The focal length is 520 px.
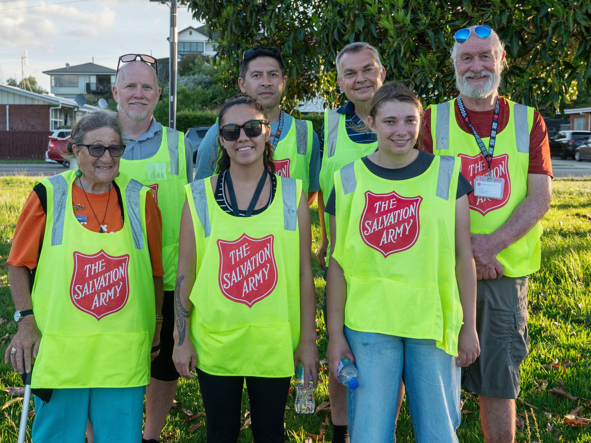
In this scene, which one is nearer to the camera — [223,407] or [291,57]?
[223,407]

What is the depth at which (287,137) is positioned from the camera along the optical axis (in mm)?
3535

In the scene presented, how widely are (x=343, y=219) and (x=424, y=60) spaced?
223cm

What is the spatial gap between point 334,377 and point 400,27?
9.76ft

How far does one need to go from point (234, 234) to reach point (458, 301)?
1154mm

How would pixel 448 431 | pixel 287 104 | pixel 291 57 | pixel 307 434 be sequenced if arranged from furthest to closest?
pixel 287 104 → pixel 291 57 → pixel 307 434 → pixel 448 431

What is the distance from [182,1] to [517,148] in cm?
536

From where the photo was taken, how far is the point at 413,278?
248 centimetres

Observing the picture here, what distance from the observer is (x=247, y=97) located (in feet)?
9.30

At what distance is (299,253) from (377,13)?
2.82 m

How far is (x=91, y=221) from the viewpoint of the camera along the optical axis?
8.67ft

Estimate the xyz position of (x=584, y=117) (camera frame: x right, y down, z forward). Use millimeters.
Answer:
(27202, -9801, 49034)

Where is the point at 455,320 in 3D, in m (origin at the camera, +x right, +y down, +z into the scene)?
(0.77, 0.48, 2.49)

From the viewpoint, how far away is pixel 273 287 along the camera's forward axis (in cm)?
256

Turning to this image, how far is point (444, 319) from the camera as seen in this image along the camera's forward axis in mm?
2495

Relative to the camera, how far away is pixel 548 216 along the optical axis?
375 inches

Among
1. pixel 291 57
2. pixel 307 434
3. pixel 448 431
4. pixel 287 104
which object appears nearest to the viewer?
pixel 448 431

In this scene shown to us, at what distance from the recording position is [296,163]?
11.6 ft

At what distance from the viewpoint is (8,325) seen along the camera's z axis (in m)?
5.44

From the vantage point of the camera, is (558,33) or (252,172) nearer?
(252,172)

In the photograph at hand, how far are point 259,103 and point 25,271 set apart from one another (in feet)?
4.94

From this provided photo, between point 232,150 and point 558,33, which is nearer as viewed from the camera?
point 232,150

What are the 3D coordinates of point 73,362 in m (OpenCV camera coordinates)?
(-1.10, 0.70, 2.54)
